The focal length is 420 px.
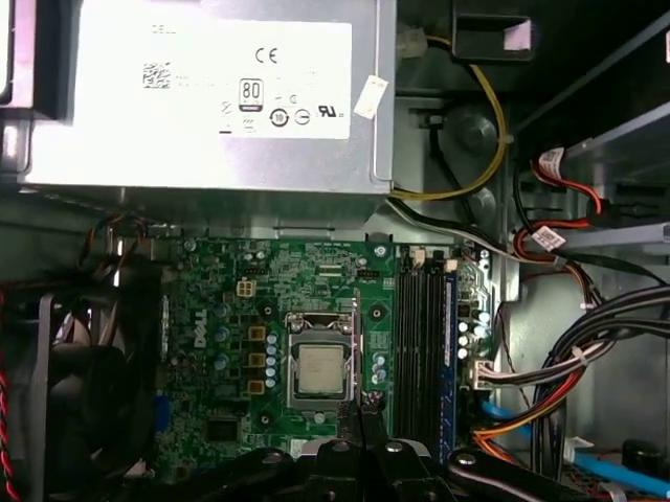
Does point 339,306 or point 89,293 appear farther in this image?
point 339,306

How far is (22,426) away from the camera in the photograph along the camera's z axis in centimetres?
14.1

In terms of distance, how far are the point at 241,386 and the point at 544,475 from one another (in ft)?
0.638

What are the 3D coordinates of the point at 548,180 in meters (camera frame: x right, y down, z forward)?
(0.122, -0.043, 0.236)

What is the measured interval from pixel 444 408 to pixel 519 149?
0.608 ft

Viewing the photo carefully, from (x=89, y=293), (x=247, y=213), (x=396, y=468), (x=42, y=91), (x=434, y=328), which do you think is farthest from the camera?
(x=434, y=328)

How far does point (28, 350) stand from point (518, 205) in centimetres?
23.9

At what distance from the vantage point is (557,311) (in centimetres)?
30.4

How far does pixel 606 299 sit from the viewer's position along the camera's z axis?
10.00 inches

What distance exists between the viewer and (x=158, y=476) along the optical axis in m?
0.282

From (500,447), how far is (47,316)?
0.268 metres

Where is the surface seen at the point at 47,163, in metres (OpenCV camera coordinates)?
(-0.103, -0.033, 0.146)

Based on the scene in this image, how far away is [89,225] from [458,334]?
230 mm

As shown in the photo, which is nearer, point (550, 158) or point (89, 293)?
point (89, 293)

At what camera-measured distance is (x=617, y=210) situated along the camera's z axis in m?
0.216

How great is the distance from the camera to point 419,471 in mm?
96

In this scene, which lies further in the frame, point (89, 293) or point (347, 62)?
point (89, 293)

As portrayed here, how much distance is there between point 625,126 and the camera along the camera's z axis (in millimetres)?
186

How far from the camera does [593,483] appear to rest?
0.253 meters

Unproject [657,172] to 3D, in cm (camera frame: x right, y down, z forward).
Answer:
(20.0, -5.2, 25.4)

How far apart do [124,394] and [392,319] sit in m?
0.169

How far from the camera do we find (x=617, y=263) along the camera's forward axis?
0.730 ft

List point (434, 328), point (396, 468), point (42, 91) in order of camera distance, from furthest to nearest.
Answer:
point (434, 328) > point (42, 91) > point (396, 468)
